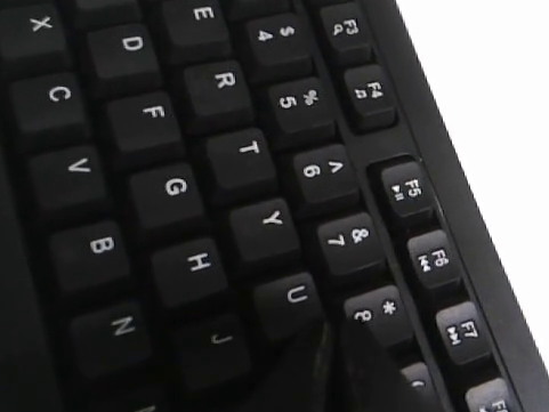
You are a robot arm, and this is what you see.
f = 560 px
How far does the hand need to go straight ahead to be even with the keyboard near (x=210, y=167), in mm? 31
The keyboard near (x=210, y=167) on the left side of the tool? yes
